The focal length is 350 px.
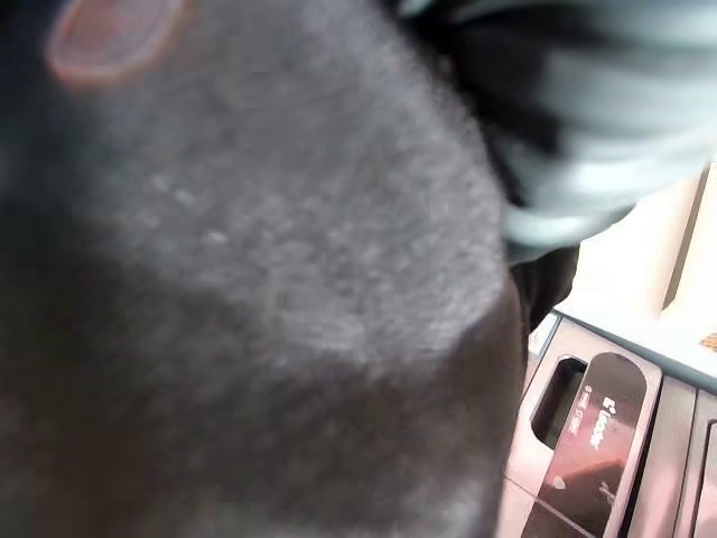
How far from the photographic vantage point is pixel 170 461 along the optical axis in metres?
0.06

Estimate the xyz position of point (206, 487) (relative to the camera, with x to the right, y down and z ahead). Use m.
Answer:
(-0.028, 0.034, 0.061)

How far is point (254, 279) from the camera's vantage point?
7.2cm

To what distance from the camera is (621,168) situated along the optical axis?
0.07 m

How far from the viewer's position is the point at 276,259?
0.237 feet

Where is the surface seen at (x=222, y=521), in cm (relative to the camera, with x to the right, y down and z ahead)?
(-2.4, 3.9, 6.0)

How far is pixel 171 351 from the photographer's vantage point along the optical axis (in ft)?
0.22

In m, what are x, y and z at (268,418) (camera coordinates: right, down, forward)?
(-0.019, 0.025, 0.068)

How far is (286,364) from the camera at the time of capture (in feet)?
0.24

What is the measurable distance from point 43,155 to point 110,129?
13 millimetres

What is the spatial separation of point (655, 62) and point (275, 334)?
3.05 inches

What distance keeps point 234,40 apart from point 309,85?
1.6cm

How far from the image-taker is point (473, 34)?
0.197ft

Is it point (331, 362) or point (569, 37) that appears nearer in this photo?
point (569, 37)

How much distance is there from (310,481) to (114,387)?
0.04 m

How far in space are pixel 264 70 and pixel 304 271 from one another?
0.134 feet

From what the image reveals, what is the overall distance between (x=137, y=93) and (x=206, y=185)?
0.067ft

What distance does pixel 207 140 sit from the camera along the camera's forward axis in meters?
0.07

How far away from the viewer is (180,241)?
0.07 metres
